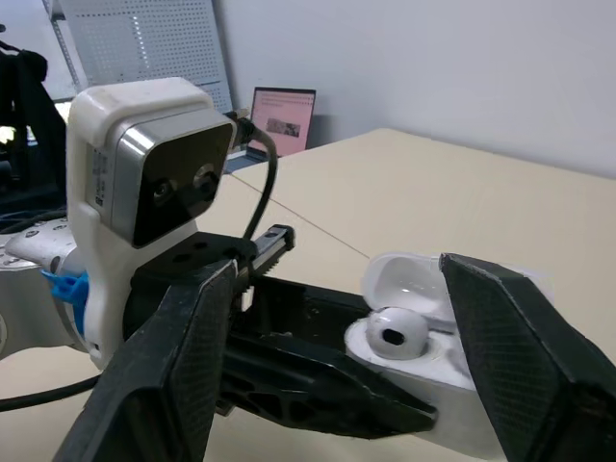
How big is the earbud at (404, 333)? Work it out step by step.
Physical span ≈ 1.5 cm
Edge pixels: (367, 333), (427, 333)
Span in pixels = 427 − 367 = 60 px
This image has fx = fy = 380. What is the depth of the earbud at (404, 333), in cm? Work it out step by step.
Depth = focal length × physical span / span in pixels = 380 × 1.5 / 60 = 9.5 cm
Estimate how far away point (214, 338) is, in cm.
7.9
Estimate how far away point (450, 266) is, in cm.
9.9
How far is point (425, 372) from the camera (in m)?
0.091
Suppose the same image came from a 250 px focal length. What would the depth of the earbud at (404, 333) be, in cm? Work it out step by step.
Depth = focal length × physical span / span in pixels = 250 × 1.5 / 60 = 6.2 cm
